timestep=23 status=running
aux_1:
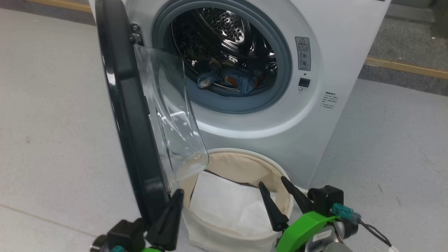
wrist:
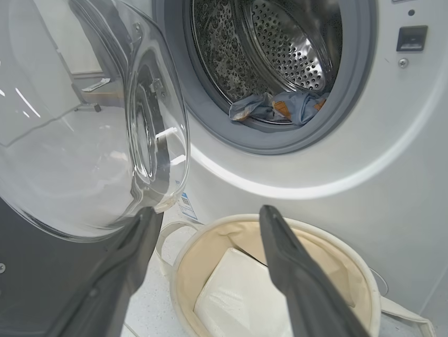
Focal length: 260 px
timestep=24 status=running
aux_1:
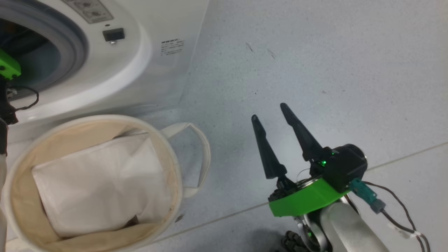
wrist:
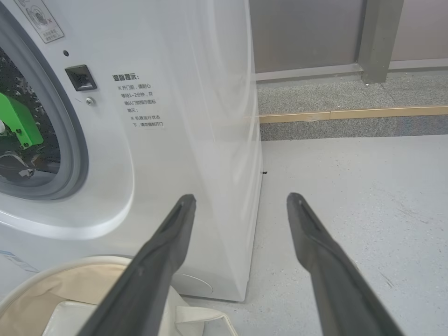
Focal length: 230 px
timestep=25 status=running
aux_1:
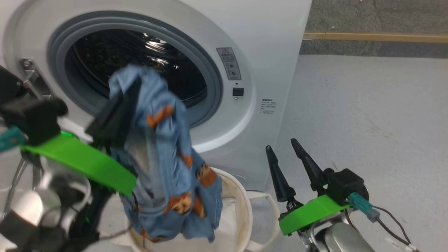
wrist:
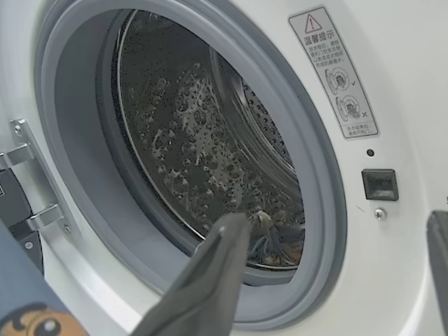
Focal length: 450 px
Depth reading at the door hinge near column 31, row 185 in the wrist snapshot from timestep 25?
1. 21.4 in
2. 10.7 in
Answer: 1
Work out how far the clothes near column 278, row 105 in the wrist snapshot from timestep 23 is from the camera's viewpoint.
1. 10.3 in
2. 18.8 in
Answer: 2
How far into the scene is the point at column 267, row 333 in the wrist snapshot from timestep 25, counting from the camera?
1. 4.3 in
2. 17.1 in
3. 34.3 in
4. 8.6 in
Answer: 2
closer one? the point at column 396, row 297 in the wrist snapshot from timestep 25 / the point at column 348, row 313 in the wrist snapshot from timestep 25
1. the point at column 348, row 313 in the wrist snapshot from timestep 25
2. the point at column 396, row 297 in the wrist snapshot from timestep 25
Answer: 2
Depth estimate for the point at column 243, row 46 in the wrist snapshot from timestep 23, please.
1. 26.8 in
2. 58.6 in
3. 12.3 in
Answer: 1
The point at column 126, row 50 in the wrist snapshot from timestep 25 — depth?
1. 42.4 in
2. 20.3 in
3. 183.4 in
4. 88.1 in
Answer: 2
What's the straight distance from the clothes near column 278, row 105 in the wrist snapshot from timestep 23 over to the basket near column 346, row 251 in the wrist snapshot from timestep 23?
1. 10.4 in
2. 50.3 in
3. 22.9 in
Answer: 1
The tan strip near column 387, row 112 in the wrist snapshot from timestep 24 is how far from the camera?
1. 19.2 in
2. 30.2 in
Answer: 2
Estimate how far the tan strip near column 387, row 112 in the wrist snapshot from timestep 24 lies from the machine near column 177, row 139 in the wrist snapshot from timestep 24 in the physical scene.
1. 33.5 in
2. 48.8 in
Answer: 1
